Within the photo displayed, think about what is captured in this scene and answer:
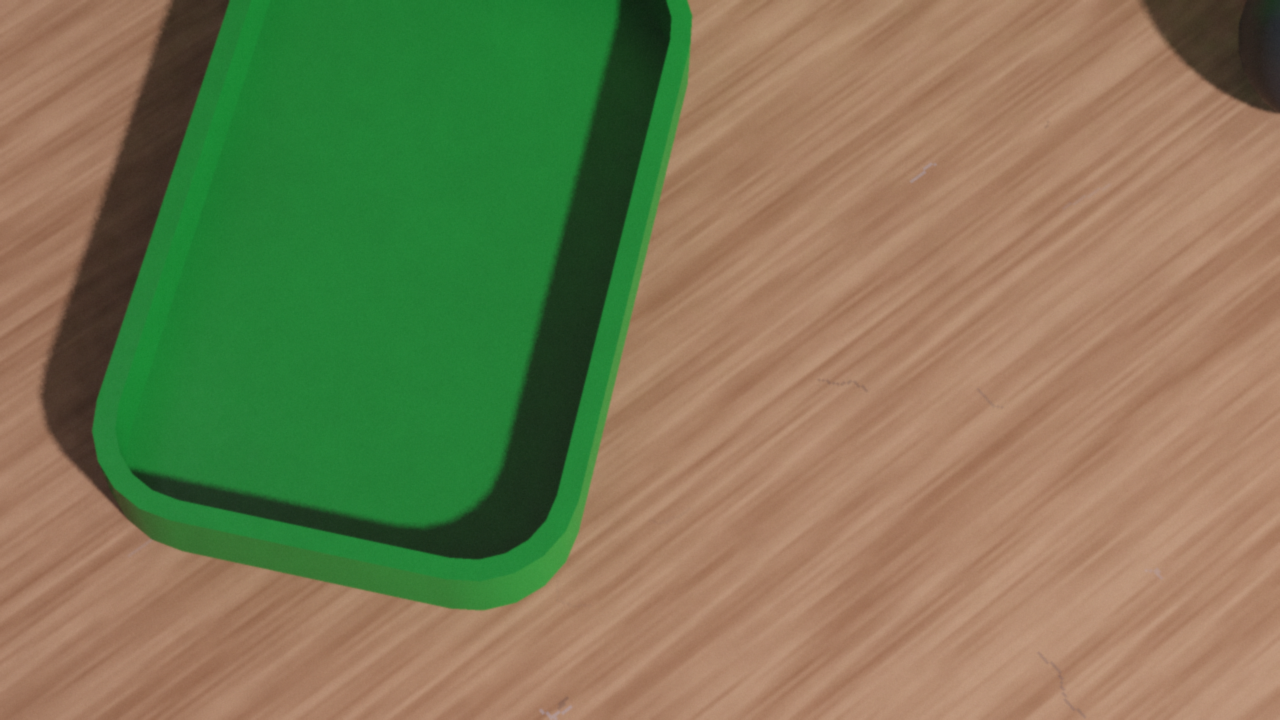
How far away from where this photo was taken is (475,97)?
2.102ft

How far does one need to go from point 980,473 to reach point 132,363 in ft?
0.634

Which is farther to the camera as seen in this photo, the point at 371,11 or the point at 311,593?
the point at 371,11

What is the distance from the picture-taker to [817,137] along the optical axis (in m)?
0.642

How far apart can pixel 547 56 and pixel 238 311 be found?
9.9 centimetres

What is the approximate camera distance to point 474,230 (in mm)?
626

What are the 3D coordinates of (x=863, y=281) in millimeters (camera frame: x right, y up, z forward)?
(53, 19, 626)

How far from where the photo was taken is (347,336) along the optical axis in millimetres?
614

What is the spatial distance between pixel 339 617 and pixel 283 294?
80 millimetres

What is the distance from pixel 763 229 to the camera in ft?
2.070

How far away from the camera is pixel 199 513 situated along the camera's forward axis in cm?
57.7

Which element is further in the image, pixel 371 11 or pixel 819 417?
pixel 371 11

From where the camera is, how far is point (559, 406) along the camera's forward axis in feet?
1.992

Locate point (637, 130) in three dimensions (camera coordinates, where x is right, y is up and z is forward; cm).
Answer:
(-0.1, 5.5, 63.8)

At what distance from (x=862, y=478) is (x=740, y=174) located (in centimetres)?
8.3

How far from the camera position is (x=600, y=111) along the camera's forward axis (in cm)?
64.0

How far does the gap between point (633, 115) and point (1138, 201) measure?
0.123 m

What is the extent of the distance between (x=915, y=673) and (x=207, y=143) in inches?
8.03

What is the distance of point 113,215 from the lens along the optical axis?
2.063 ft

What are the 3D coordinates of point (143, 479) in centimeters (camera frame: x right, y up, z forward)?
(-11.2, -2.7, 59.8)
